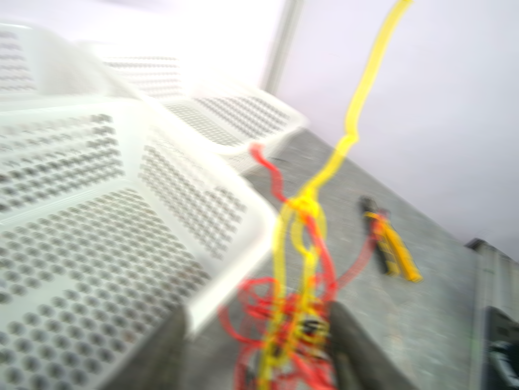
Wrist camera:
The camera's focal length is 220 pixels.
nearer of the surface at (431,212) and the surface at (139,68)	surface at (139,68)
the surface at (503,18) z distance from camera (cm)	42.0
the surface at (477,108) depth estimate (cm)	47.4
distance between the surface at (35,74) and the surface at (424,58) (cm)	78.9
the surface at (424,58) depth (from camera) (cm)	50.6
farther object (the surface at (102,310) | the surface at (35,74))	surface at (35,74)
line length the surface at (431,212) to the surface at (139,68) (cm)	76.2
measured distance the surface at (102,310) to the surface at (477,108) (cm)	71.8
